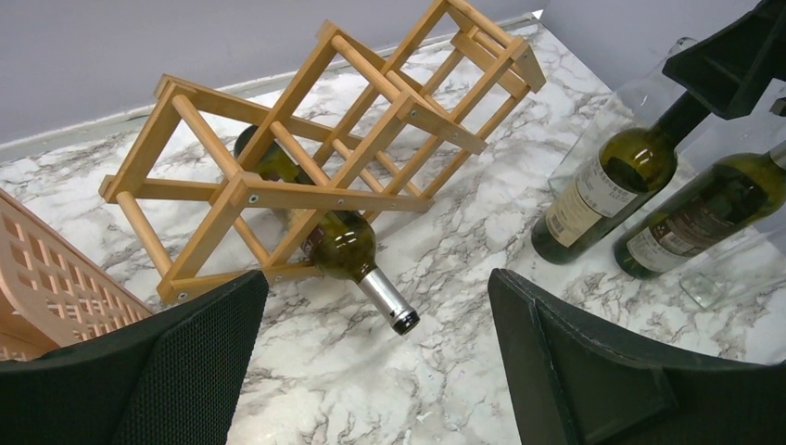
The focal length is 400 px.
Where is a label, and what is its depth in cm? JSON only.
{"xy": [593, 198], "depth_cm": 43.4}
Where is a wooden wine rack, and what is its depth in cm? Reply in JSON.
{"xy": [263, 195], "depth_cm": 28.8}
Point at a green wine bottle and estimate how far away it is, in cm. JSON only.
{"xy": [735, 194], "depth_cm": 41.0}
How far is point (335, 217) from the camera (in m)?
0.414
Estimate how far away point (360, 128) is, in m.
0.629
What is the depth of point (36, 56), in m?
0.478
